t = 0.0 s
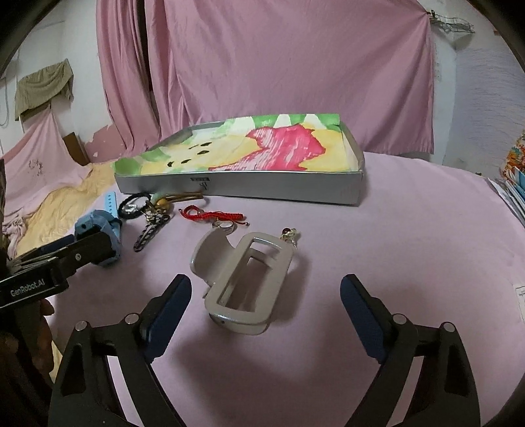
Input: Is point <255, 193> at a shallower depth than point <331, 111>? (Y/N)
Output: Y
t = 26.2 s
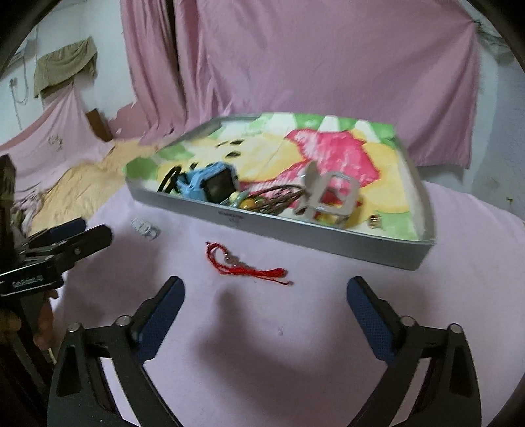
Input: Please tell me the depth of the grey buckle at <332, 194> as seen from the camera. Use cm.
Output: 19.6 centimeters
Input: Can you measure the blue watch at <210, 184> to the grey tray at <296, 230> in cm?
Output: 9.1 centimeters
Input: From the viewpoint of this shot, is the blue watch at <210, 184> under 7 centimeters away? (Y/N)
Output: N
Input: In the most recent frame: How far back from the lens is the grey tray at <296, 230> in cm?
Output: 14.8 centimeters
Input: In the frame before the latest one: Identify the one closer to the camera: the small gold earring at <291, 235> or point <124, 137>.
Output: the small gold earring at <291, 235>
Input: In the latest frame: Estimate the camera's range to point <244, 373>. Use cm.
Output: 9.9 centimeters
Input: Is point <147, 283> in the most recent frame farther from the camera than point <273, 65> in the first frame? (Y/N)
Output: N
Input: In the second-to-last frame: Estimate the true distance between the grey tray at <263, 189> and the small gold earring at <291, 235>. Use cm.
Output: 6.0 centimeters
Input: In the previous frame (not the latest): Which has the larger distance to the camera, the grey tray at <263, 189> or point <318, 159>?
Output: point <318, 159>
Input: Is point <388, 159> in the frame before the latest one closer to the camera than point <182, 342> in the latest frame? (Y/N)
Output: N
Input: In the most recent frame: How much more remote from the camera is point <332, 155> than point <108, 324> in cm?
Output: 15.0 centimeters
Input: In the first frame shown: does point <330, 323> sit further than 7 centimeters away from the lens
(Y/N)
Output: Y
